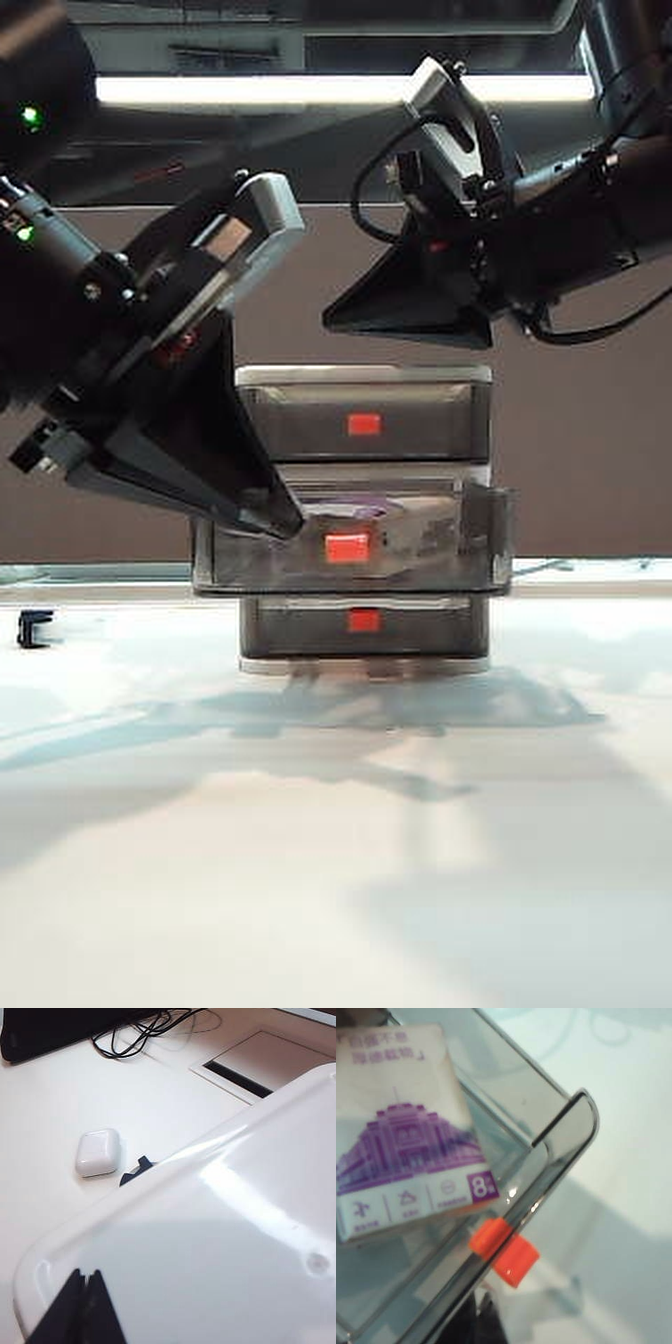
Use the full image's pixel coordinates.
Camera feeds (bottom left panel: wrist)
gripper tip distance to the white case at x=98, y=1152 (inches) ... 11.9
